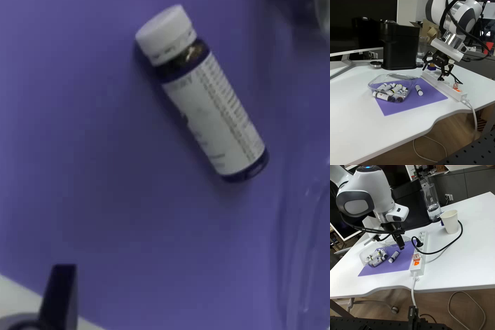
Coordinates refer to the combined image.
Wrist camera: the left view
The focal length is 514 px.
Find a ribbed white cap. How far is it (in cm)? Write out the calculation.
Position in the image: (167, 35)
Edge pixels: (143, 51), (190, 19)
Span in pixels = sqrt((190 - 143)^2 + (51 - 19)^2) = 57 px
Actual span: about 2.2 cm
Depth = focal length * actual span / span in pixels = 514 * 2.2 / 57 = 19.8 cm
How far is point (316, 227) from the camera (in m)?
0.277
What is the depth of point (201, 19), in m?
0.224
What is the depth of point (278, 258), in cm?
27.4
